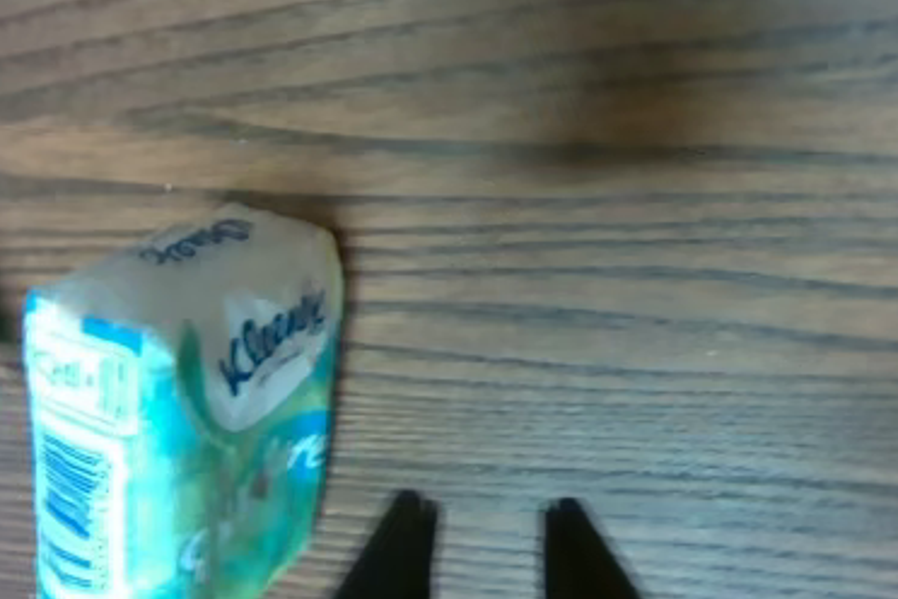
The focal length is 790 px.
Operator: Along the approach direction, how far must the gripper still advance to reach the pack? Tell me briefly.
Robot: About 15 mm along the axis.
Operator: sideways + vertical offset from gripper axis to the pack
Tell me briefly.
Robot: 46 mm left and 1 mm up, roughly.
